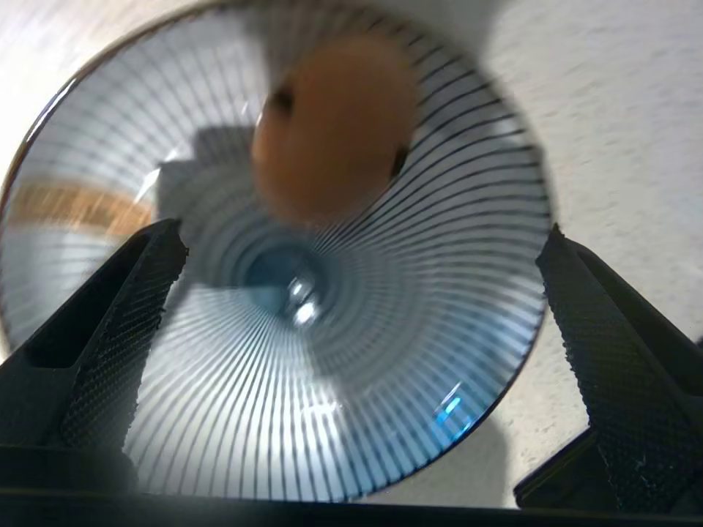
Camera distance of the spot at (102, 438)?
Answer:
About 83 millimeters.
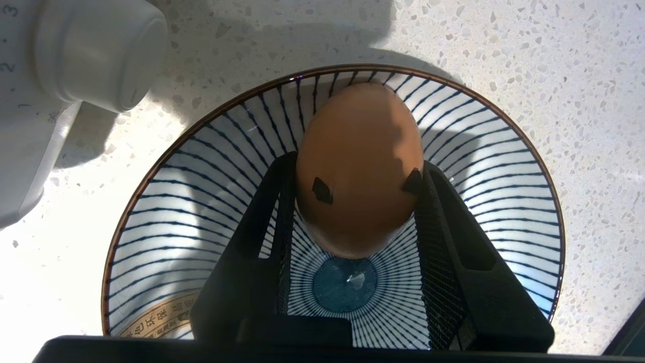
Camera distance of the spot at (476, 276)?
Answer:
About 76 millimeters.
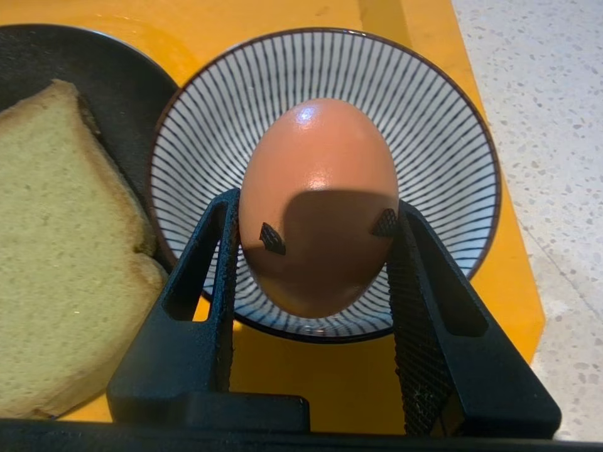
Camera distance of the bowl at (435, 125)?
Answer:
About 158 millimeters.
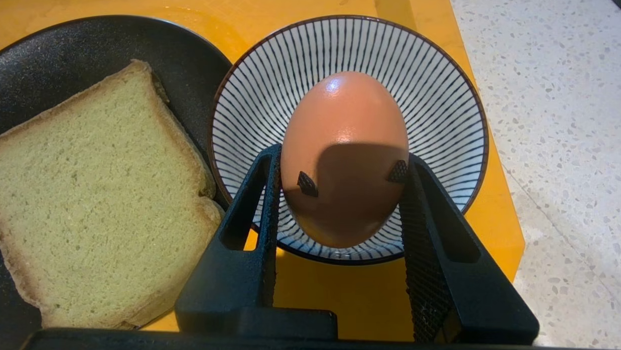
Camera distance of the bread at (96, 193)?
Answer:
About 168 millimeters.
